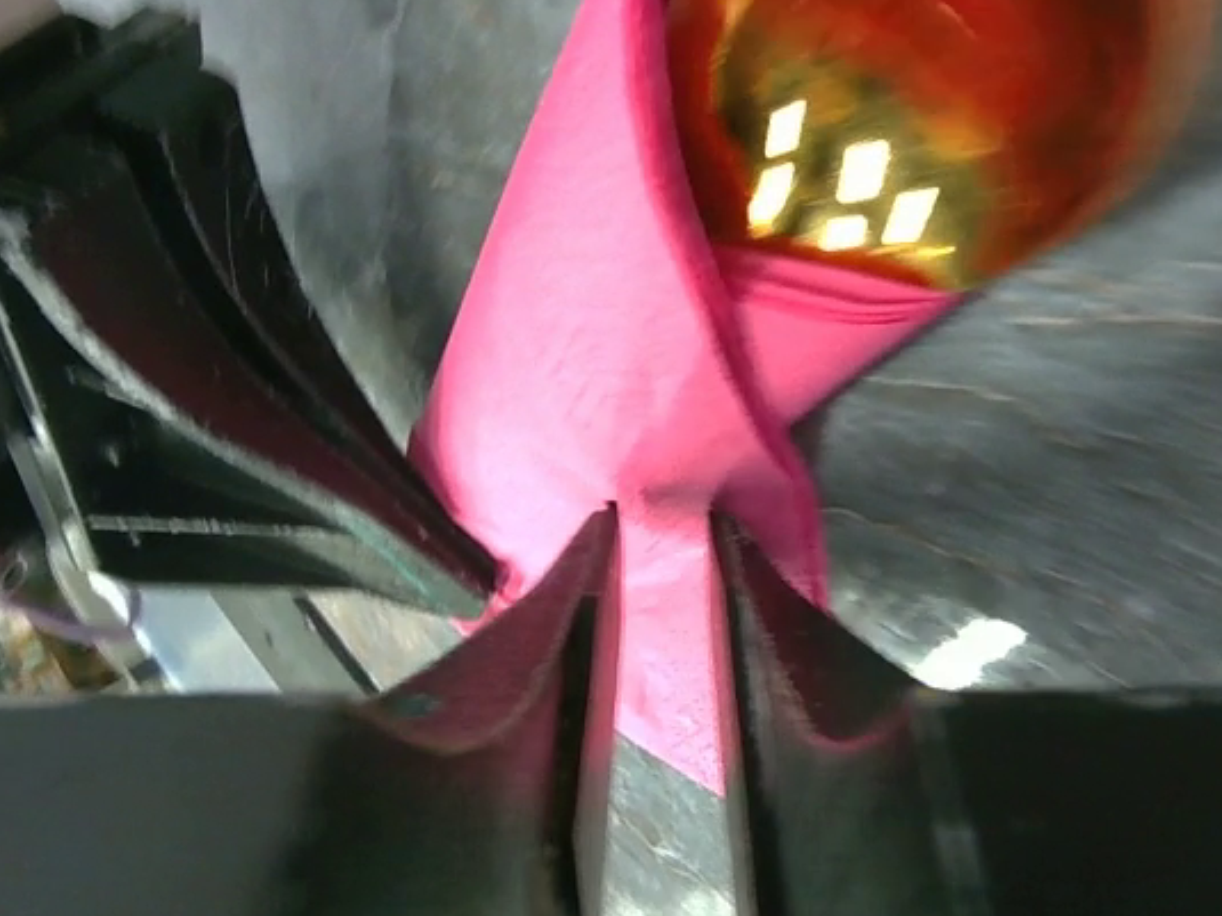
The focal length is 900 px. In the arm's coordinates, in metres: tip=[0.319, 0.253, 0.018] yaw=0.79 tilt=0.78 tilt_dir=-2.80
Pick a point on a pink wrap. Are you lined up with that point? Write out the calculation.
Pink wrap: at (631, 366)
Where the gripper would land, going straight down: (669, 530)
Gap right in the image ≈ -0.005 m
Gap up in the image ≈ 0.030 m
Image right, in the arm's axes = (cos(yaw), sin(yaw)) = (cos(0.79), sin(0.79)) = (0.704, 0.710)
Image up, in the arm's axes = (-sin(yaw), cos(yaw)) = (-0.710, 0.704)
Move = gap right * image right + gap up * image up = -0.005 * (0.704, 0.710) + 0.030 * (-0.710, 0.704) = (-0.025, 0.018) m
Goal = tip + move = (0.319, 0.253) + (-0.025, 0.018) = (0.294, 0.271) m
Length of the move = sqrt((-0.025)^2 + 0.018^2) = 0.031 m
Lined up (within 0.02 m)? 0.031 >= 0.02, so no
